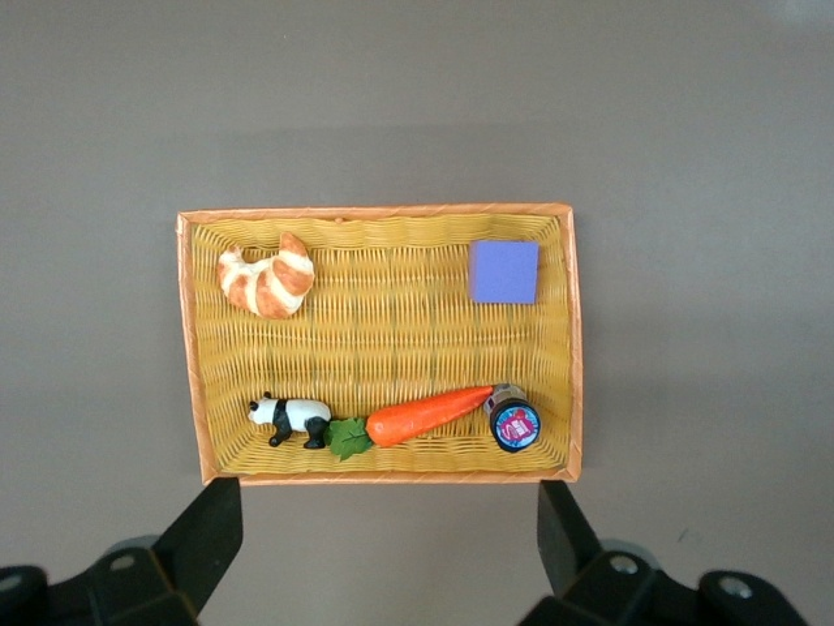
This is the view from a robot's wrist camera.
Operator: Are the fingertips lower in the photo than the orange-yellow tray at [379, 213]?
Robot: yes
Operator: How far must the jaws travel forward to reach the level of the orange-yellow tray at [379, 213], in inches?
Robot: 13.6 in
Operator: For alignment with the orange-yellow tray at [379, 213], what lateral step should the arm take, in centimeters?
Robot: 3.1 cm to the left
